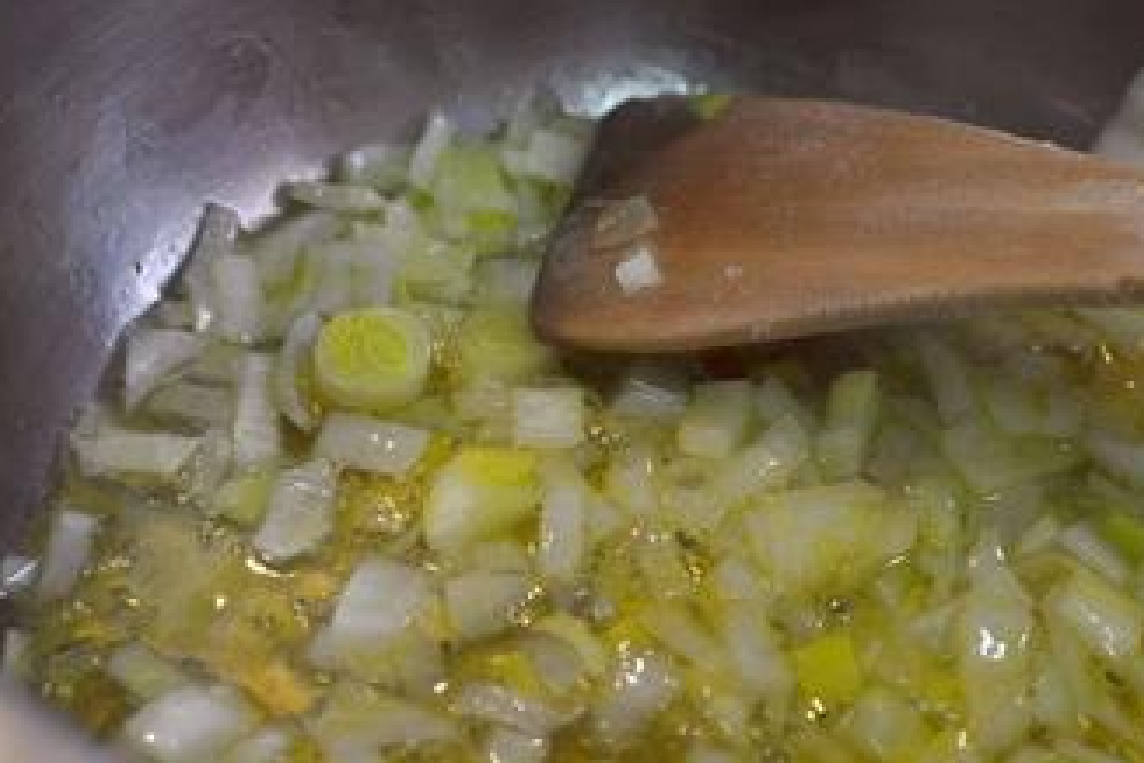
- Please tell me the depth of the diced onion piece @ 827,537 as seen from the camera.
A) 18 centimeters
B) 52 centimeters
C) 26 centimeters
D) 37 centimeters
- D
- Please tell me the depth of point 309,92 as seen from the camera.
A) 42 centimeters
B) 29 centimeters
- A
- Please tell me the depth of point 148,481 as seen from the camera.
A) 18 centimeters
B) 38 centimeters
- B
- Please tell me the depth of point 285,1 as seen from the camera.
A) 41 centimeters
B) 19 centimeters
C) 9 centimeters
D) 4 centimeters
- A
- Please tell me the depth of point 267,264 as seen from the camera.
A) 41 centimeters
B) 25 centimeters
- A
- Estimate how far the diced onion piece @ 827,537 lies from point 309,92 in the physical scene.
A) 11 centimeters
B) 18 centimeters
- A
